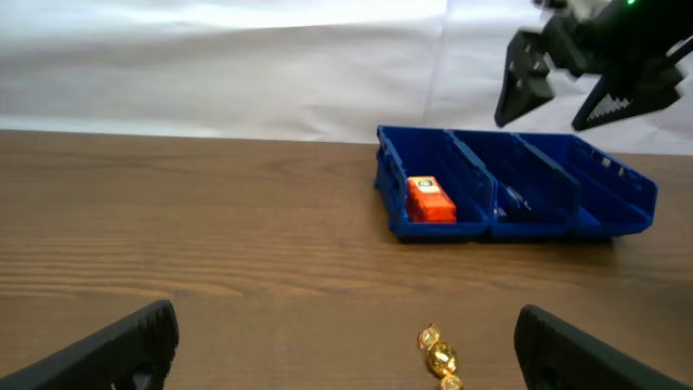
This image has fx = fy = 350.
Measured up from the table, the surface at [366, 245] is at 0 mm.
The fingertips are 168 mm off the table.
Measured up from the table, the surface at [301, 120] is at 39 mm.
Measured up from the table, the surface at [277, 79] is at 104 mm.
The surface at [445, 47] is 170 mm above the table.
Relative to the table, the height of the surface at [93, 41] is 144 mm.
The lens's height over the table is 250 mm.
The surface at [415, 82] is 114 mm above the table.
